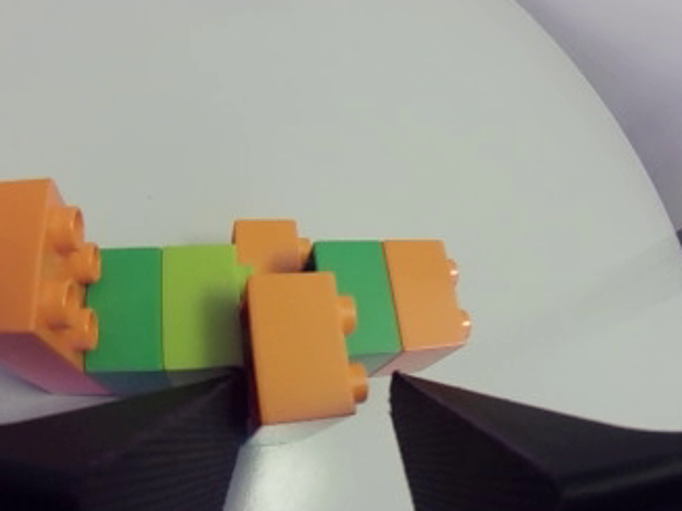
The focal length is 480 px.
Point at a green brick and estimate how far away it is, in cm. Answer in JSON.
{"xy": [351, 259], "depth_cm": 13.9}
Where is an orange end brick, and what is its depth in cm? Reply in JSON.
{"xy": [309, 380], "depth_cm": 11.8}
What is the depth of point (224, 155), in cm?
18.5
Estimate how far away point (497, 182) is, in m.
0.27
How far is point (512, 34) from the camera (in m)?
0.41
